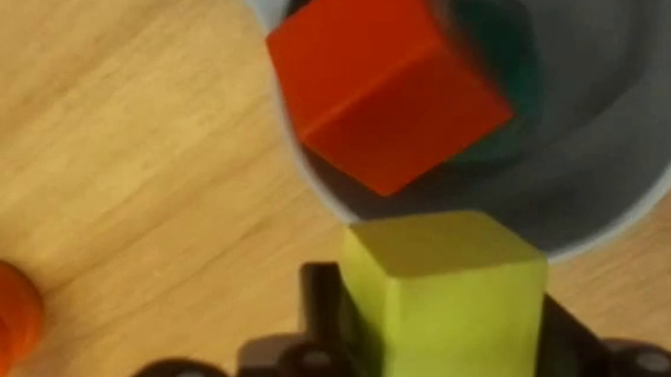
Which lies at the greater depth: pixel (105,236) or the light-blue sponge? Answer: I don't see the light-blue sponge anywhere in the frame.
how far away is pixel (190,54) from the camera in this shot Answer: 246 mm
Find the yellow block and give the pixel. Answer: (463,349)
What's the distance from my viewpoint to pixel (228,309)? Answer: 272 mm
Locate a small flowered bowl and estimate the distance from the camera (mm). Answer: I can't tell, because I don't see any small flowered bowl.
Distance from pixel (336,283) to the orange block at (379,71)? Answer: 39 mm
